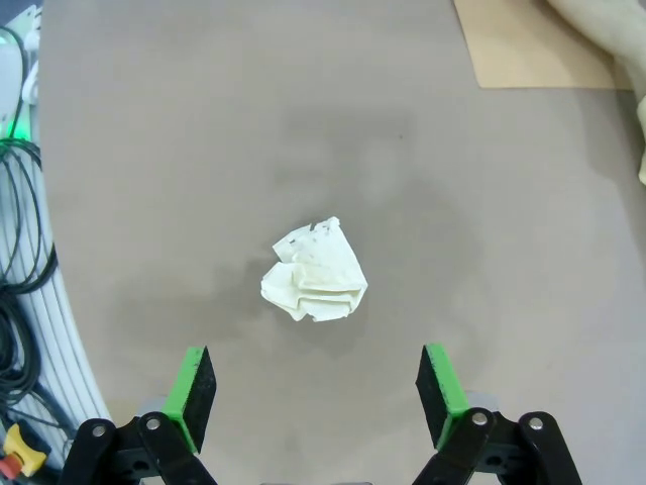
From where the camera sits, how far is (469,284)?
0.763 ft

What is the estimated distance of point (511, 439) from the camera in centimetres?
8.4

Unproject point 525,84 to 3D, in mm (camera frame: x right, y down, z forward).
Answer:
(140, -117, 209)

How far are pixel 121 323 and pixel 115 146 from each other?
0.434 feet

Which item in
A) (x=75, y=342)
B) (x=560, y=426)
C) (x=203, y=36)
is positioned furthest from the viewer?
(x=75, y=342)

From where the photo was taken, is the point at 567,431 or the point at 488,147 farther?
the point at 567,431

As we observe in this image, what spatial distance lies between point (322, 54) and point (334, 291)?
0.15 metres

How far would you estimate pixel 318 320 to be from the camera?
239mm

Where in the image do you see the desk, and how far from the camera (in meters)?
[505,253], 0.229 meters

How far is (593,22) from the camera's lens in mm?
162

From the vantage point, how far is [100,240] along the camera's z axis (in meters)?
0.24

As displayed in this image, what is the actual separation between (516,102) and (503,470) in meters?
0.22

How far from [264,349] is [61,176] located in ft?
0.68

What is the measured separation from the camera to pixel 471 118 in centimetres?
21.6

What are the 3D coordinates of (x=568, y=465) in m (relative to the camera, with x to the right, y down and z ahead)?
(0.061, 0.053, 0.065)

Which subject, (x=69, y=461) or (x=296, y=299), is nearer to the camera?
(x=69, y=461)

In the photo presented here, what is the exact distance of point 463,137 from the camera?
21.8cm

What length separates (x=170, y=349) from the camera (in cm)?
24.8

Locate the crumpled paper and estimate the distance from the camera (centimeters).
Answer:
[315,271], 21.9 centimeters
